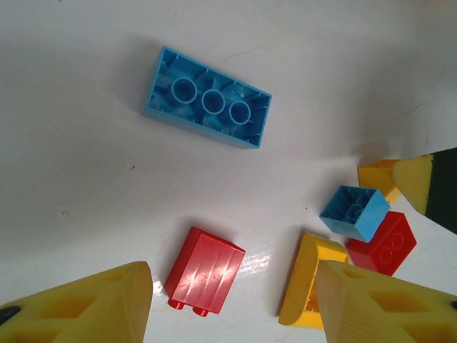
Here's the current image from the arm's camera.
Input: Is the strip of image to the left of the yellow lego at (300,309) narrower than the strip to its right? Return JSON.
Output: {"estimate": "no"}
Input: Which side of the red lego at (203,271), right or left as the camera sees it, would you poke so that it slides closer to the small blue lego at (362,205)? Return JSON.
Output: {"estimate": "left"}
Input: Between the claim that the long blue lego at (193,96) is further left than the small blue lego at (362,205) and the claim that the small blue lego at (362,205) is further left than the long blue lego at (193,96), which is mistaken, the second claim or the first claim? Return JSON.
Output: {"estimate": "the second claim"}
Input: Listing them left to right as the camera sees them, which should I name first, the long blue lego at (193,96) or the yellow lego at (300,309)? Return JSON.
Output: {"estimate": "the long blue lego"}
